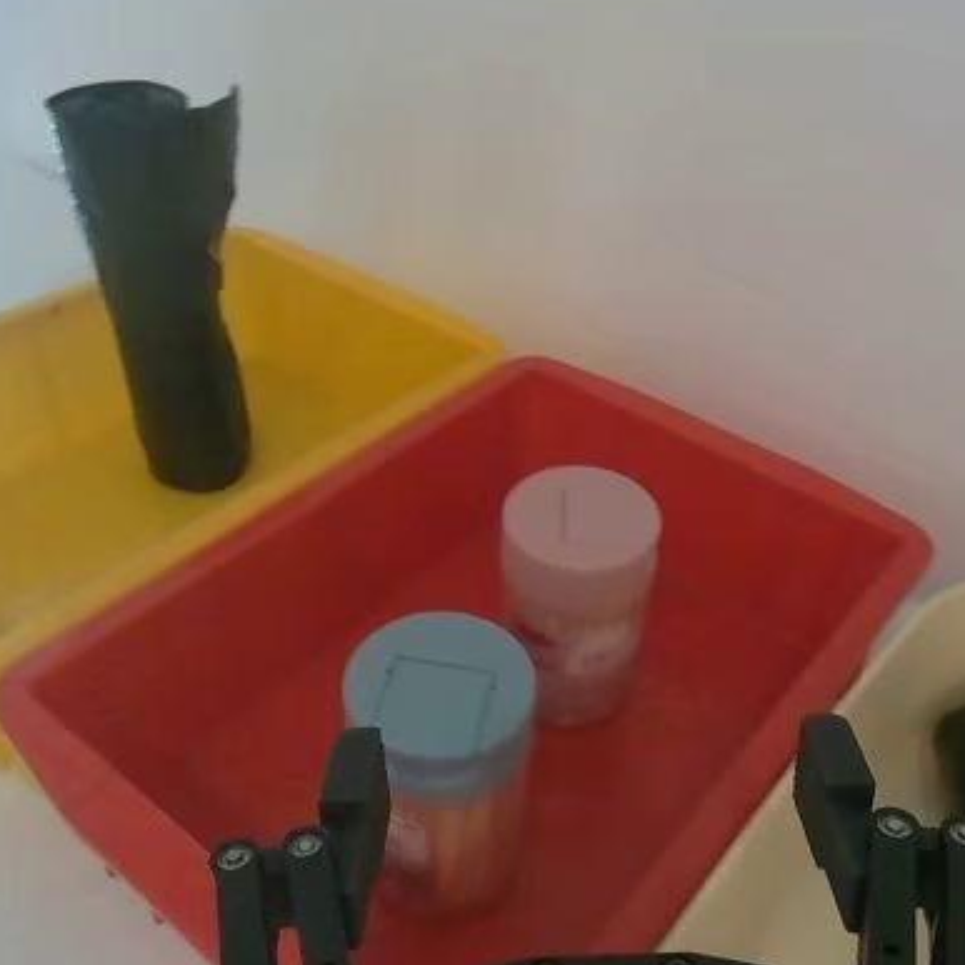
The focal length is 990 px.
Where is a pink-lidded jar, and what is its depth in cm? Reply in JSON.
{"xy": [581, 528], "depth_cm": 29.9}
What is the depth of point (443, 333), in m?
0.414
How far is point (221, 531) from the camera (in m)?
0.307
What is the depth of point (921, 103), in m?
0.321
